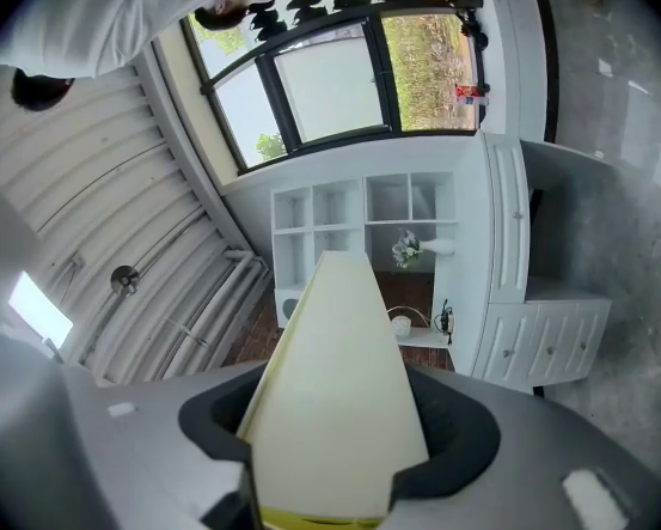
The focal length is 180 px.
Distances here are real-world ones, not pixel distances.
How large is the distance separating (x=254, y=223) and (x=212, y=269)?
0.679 m

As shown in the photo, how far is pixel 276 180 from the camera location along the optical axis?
131.3 centimetres

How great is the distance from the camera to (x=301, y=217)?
1.339m

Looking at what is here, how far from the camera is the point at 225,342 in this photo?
1427mm

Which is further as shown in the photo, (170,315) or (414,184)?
(170,315)

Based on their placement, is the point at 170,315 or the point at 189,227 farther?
the point at 189,227

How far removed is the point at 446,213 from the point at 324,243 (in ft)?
2.524

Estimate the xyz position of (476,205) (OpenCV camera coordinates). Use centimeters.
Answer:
(51.5, -21.9, 51.9)

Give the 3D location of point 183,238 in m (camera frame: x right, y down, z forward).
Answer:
(-1.392, -0.261, 1.441)

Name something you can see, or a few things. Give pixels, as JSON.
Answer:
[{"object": "board", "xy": [334, 390]}]

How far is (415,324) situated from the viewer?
119.5 centimetres

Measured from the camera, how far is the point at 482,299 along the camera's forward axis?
18.96 inches

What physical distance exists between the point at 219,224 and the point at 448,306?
2114 millimetres

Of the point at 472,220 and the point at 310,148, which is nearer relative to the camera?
the point at 472,220

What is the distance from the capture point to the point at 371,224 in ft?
3.075

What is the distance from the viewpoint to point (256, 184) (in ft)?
4.574

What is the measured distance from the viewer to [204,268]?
5.307ft

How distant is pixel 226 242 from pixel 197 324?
1000 mm
